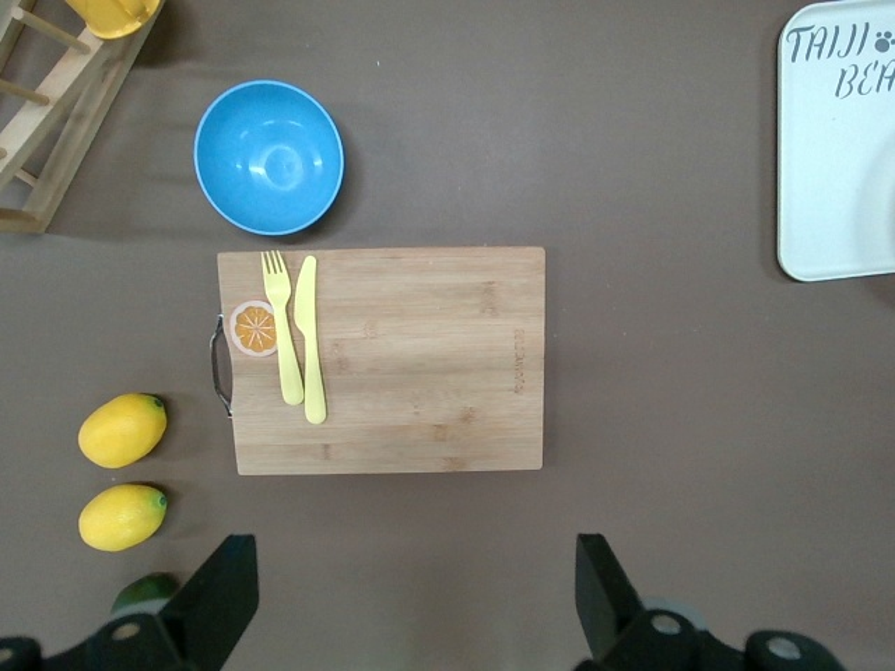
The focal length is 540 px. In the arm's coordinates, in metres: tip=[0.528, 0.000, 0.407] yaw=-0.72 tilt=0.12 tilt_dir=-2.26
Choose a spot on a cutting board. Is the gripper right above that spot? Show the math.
Cutting board: at (430, 332)
Spot straight below the gripper: (440, 321)
Offset right in the image ≈ -0.011 m
Offset up in the image ≈ -0.010 m
Image right, in the arm's axes = (cos(yaw), sin(yaw)) = (cos(-0.72), sin(-0.72)) = (0.752, -0.659)
Image up, in the arm's axes = (-sin(yaw), cos(yaw)) = (0.659, 0.752)
Move = offset right × image right + offset up × image up = -0.011 × (0.752, -0.659) + (-0.010) × (0.659, 0.752) = (-0.015, 0.000) m
Target = tip + move = (0.528, 0.000) + (-0.015, 0.000) = (0.513, 0.000) m
Length of the move = √((-0.015)² + 0.000²) = 0.015 m
Lined up (within 0.02 m)? 0.015 < 0.02, so yes
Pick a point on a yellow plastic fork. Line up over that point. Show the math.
Yellow plastic fork: at (277, 287)
Spot straight below the gripper: (440, 321)
Offset right in the image ≈ -0.162 m
Offset up in the image ≈ 0.039 m
Image right, in the arm's axes = (cos(yaw), sin(yaw)) = (cos(-0.72), sin(-0.72)) = (0.752, -0.659)
Image up, in the arm's axes = (-sin(yaw), cos(yaw)) = (0.659, 0.752)
Move = offset right × image right + offset up × image up = -0.162 × (0.752, -0.659) + 0.039 × (0.659, 0.752) = (-0.096, 0.136) m
Target = tip + move = (0.528, 0.000) + (-0.096, 0.136) = (0.432, 0.136) m
Length of the move = √((-0.096)² + 0.136²) = 0.166 m
Lined up before the move (within 0.02 m)? 0.166 ≥ 0.02, so no
